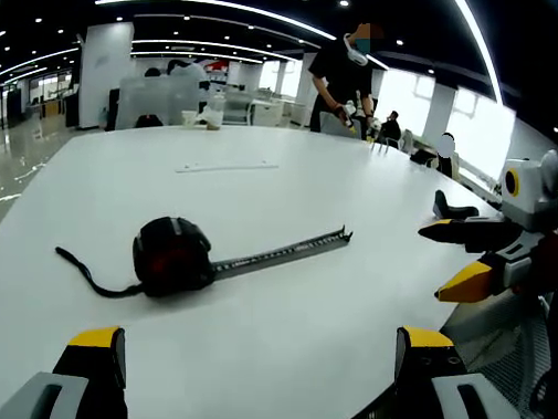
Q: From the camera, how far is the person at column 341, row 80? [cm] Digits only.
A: 145.1
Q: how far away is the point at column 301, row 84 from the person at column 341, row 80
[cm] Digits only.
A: 521.8
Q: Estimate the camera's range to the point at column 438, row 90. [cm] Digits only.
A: 409.8
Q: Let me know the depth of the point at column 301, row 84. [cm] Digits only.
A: 595.8
